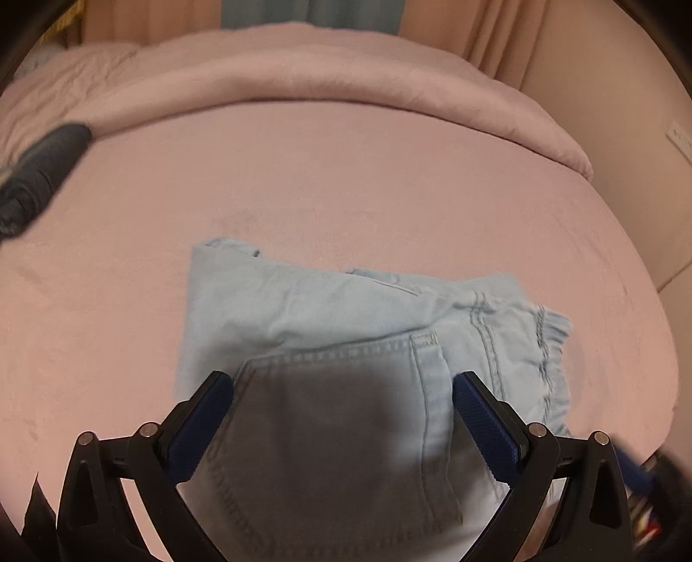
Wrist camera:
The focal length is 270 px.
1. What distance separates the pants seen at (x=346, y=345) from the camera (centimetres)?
Estimated at 12.6 centimetres.
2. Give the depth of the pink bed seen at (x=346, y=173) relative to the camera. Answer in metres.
Roughly 0.237 metres.
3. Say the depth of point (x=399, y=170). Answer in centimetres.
25.3 centimetres, roughly.
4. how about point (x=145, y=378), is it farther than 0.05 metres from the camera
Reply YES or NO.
YES.
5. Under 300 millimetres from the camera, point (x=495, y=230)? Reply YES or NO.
YES.
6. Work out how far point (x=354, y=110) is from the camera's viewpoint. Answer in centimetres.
About 33.1 centimetres from the camera.
